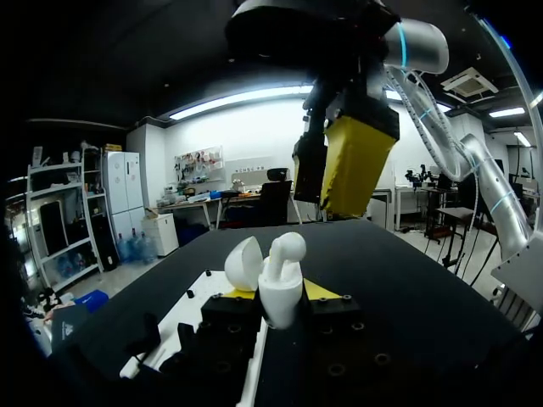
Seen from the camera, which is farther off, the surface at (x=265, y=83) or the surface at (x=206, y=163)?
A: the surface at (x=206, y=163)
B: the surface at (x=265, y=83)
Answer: A
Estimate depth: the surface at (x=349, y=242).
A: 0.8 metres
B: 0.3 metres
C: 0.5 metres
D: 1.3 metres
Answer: C
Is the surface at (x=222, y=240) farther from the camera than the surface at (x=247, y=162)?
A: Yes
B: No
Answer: B
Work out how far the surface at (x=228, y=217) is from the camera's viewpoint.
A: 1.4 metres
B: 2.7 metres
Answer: B
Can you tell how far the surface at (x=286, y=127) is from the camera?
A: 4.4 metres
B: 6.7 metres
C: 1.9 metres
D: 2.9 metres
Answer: D
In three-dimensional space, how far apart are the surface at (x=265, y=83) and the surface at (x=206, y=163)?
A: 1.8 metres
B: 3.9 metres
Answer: A
